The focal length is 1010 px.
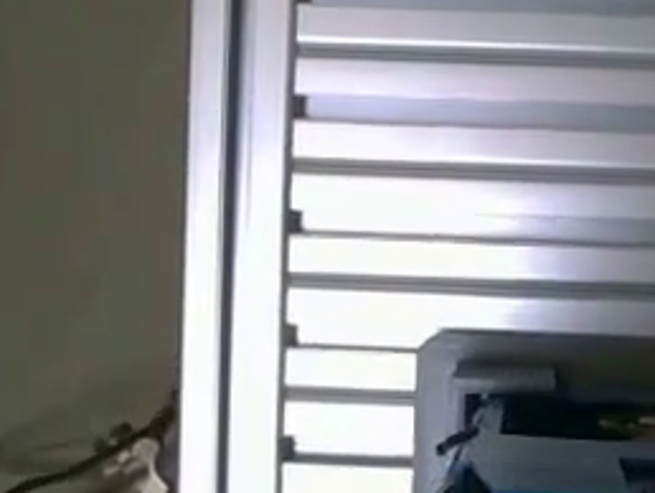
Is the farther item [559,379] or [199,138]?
[199,138]

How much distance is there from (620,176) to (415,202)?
7.1 centimetres

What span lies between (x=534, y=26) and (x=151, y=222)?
906mm

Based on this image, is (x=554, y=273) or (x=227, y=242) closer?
(x=554, y=273)

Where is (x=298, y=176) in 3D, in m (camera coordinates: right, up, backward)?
(-0.009, 0.024, -0.359)

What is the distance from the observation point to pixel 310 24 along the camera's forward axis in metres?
0.36

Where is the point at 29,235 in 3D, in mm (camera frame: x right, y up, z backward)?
(-336, 12, -1240)

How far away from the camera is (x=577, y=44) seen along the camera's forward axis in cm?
33.9

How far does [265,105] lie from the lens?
36.2cm

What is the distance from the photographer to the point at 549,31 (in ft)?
1.12

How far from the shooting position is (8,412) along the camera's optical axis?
124.1 cm

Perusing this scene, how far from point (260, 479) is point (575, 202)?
14.6cm

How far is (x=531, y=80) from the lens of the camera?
343 millimetres

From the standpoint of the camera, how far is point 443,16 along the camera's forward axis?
1.148 ft

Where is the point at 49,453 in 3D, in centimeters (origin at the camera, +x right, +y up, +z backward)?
(-31.5, -24.1, -123.1)

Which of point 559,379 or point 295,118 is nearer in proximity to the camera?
point 559,379

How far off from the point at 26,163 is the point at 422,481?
3.251 feet

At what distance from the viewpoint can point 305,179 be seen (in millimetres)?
359

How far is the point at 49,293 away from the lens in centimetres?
123.3

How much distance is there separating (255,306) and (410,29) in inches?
4.34

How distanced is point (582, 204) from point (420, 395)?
86 millimetres
